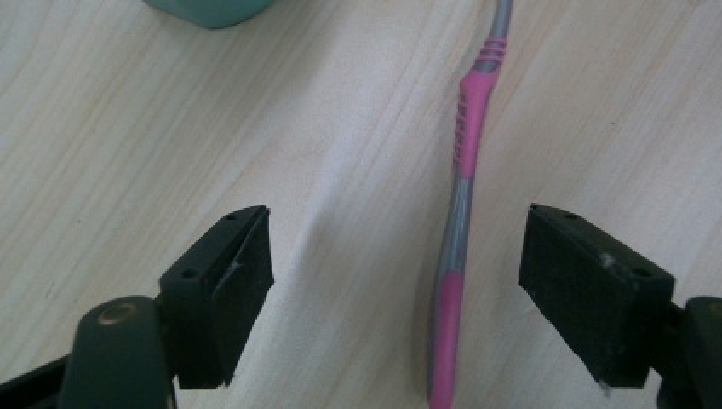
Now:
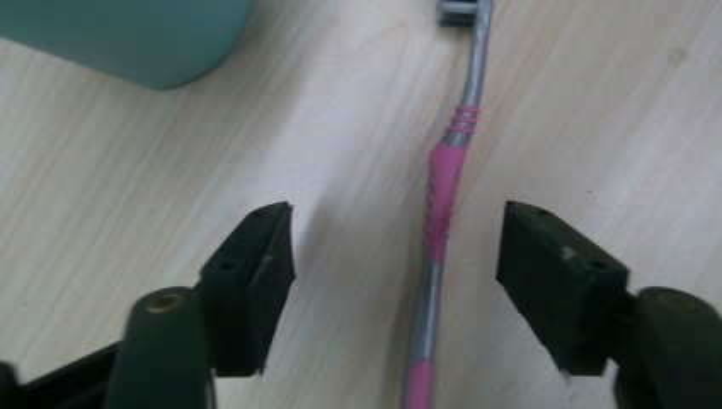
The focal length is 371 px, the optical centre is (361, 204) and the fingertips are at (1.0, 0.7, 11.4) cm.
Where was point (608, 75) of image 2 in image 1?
[630, 15]
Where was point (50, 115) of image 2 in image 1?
[114, 50]
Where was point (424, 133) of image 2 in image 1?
[454, 68]
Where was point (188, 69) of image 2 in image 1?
[239, 10]
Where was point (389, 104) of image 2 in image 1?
[421, 44]
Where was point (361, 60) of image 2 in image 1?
[397, 5]
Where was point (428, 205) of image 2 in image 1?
[459, 126]
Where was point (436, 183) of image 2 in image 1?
[466, 105]
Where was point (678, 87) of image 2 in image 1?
[698, 26]
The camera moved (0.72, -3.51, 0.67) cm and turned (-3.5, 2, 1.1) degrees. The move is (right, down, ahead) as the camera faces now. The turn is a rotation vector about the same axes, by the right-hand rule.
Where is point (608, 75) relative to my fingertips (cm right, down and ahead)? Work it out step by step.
Same point in image 1: (630, 15)
Lens distortion: small
Without the rotation = (630, 15) rotated by (3.5, -2, -1.1) degrees = (615, -15)
Disparity in y = -15 - 75 = -90 px
Pixels from centre = -15 - 204 = -219 px
Depth = (focal length · move down - pixels from centre · move ahead) / disparity = (371 · (-3.51) - (-219) · 0.67) / (-90) = (-1302.21 - (-146.73)) / (-90) = -1155.48 / (-90) = 12.8 cm
Right of the camera = (x - centre x) · depth / focal length = (608 - 361) · 12.8 / 371 = 8.5 cm
Down from the camera = (y - centre y) · depth / focal length = (75 - 204) · 12.8 / 371 = -4.5 cm
From the fingertips = (right, down, depth) - fingertips = (8.5, -4.5, 12.8) - (1.0, 0.7, 11.4) = (7.5, -5.2, 1.4) cm
Between the fingers? no
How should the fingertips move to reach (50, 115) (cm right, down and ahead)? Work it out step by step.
Same point in image 1: (114, 50)
Lens distortion: small
Without the rotation = (114, 50) rotated by (3.5, -2, -1.1) degrees = (84, 24)
Disparity in y = 24 - 115 = -91 px
Pixels from centre = 24 - 204 = -180 px
Depth = (focal length · move down - pixels from centre · move ahead) / disparity = (371 · (-3.51) - (-180) · 0.67) / (-91) = (-1302.21 - (-120.6)) / (-91) = -1181.61 / (-91) = 13.0 cm
Right of the camera = (x - centre x) · depth / focal length = (50 - 361) · 13.0 / 371 = -10.9 cm
Down from the camera = (y - centre y) · depth / focal length = (115 - 204) · 13.0 / 371 = -3.1 cm
From the fingertips = (right, down, depth) - fingertips = (-10.9, -3.1, 13.0) - (1.0, 0.7, 11.4) = (-11.9, -3.8, 1.6) cm
Between the fingers? no
